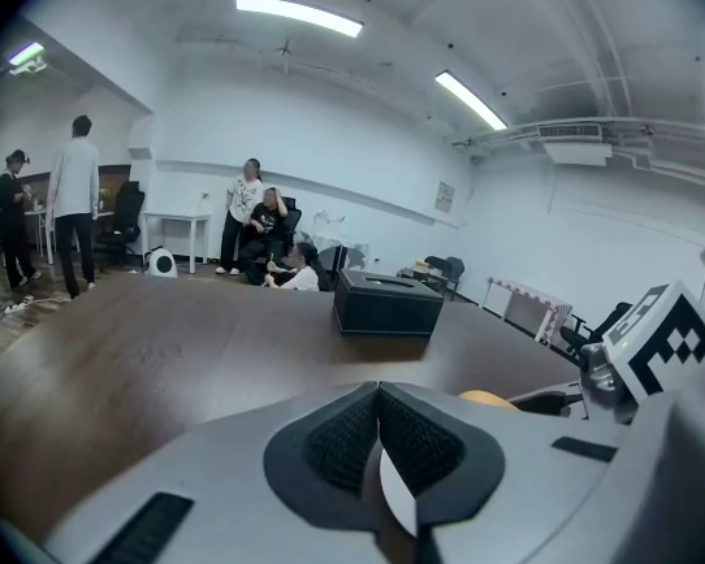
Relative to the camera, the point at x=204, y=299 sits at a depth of 41 cm.
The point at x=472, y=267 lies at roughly 382 cm from the camera.
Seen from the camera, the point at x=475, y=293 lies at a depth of 373 cm.
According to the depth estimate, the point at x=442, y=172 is 356 cm from the camera.
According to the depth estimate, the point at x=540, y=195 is 245 cm from the camera.
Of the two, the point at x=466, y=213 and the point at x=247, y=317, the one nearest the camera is the point at x=247, y=317.
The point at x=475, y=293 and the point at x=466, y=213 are 186 cm apart.
